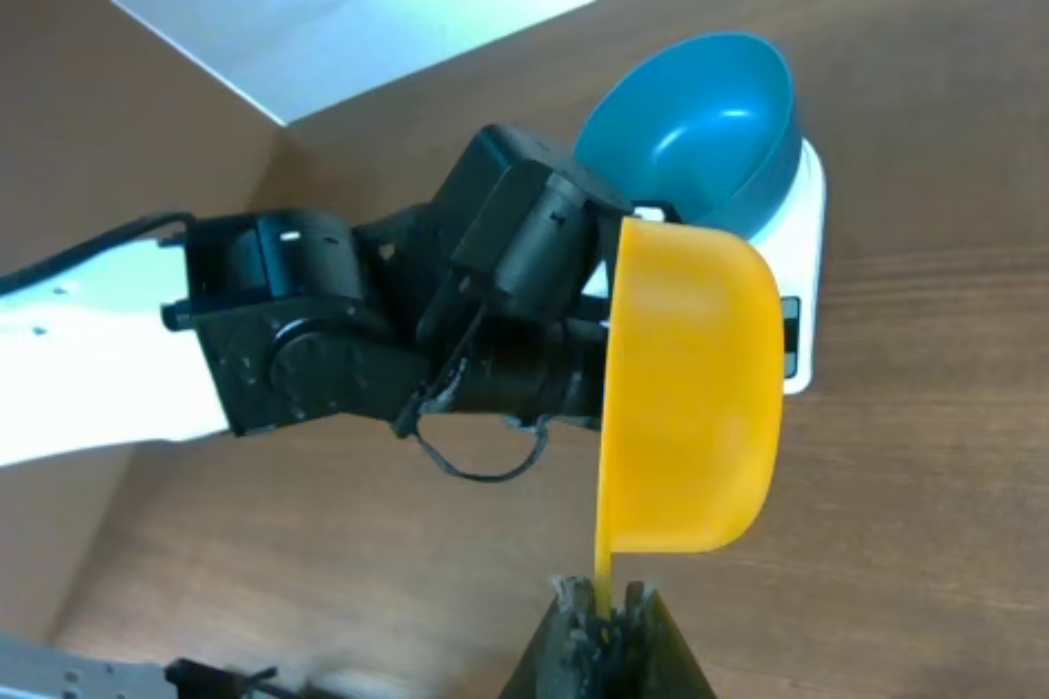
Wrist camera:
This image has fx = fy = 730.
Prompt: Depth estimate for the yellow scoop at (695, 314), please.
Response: 10.2 centimeters

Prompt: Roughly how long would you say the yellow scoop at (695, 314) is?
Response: 4.9 centimeters

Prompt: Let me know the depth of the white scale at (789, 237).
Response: 49.2 centimeters

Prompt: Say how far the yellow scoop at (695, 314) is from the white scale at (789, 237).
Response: 41.0 centimeters

